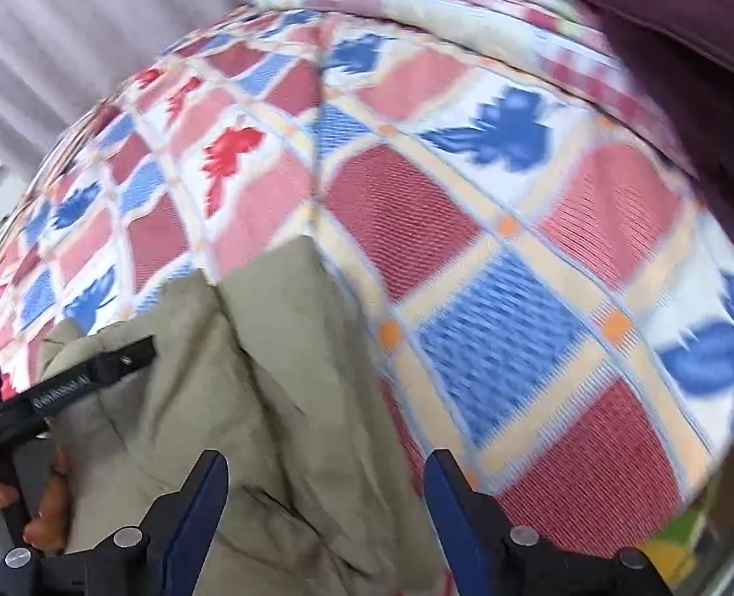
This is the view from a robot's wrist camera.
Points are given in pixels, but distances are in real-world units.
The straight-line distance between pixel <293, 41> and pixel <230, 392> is 64 centimeters.
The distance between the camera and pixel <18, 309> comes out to 55 centimeters.
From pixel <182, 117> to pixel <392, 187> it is 48 centimeters.
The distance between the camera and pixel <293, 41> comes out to 59 centimeters.
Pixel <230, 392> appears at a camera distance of 19 centimeters.
